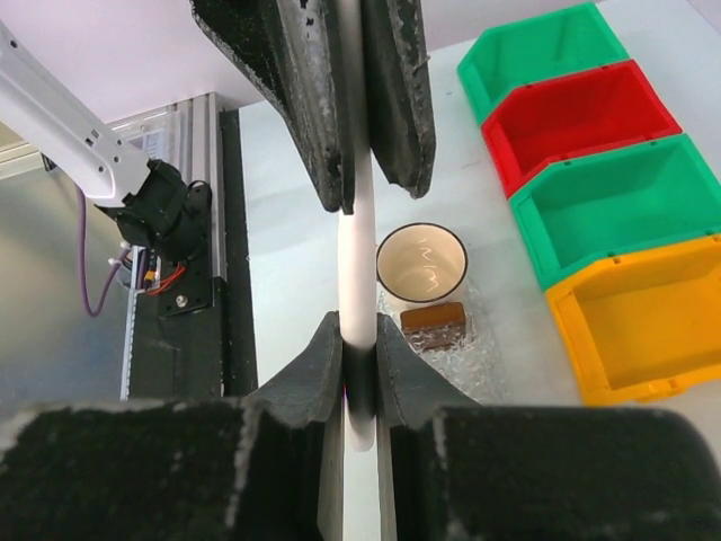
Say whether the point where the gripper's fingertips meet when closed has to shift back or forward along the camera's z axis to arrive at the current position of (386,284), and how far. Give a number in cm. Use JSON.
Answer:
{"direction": "forward", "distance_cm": 29.2}

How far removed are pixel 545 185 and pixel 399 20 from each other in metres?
0.460

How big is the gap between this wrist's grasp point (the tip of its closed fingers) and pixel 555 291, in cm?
34.2

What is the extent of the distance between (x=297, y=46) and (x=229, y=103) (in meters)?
0.801

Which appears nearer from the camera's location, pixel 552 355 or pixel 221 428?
pixel 221 428

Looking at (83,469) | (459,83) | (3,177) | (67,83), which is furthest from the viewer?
(3,177)

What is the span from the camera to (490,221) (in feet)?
1.753

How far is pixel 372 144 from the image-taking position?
79 millimetres

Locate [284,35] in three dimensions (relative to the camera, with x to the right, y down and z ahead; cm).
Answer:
(-1.2, -3.6, 6.7)

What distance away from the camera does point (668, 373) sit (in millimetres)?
412

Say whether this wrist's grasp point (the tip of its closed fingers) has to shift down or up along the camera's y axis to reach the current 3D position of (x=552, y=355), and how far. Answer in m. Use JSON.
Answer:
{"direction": "down", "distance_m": 0.067}

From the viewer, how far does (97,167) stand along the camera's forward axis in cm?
42.0

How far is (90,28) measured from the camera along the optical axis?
63.5 cm

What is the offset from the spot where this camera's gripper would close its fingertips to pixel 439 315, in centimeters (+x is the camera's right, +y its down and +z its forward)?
(6.9, 2.1, 25.5)

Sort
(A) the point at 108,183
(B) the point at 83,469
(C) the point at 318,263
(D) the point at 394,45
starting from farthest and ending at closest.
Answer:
(C) the point at 318,263 → (A) the point at 108,183 → (D) the point at 394,45 → (B) the point at 83,469

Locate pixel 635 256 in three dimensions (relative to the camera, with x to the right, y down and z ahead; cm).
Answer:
(24.4, -1.5, 39.4)

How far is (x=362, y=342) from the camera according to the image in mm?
112

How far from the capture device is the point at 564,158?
461 millimetres

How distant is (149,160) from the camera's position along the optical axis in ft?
1.545

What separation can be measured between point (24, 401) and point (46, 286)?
0.543 ft

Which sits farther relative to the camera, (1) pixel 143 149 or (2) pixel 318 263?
(1) pixel 143 149

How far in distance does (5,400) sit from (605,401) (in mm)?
685

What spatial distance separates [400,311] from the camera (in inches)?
16.62

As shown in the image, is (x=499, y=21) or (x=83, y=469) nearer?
(x=83, y=469)

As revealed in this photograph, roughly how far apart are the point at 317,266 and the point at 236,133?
0.297m

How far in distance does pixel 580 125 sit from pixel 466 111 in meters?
0.152

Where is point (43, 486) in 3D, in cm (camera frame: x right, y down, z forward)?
(-2.2, 1.5, 3.0)
